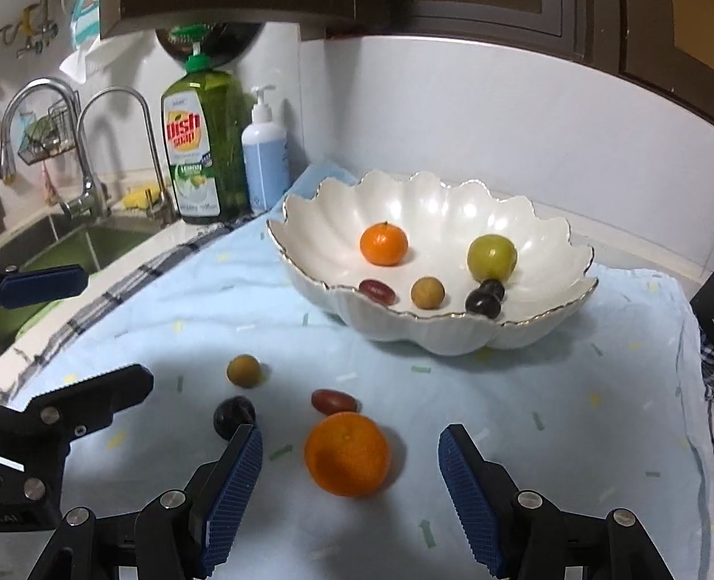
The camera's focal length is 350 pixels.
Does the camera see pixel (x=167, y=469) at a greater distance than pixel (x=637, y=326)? Nope.
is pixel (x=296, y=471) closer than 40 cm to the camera Yep.
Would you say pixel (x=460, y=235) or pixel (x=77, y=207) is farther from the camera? I'd go with pixel (x=77, y=207).
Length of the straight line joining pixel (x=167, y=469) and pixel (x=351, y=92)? Just about 44.3 cm.
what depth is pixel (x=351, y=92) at Its depth is about 40.1 cm.
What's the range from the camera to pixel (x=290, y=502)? Somewhere near 15.6 cm.
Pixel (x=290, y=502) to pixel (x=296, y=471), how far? The distance is about 1.9 cm.
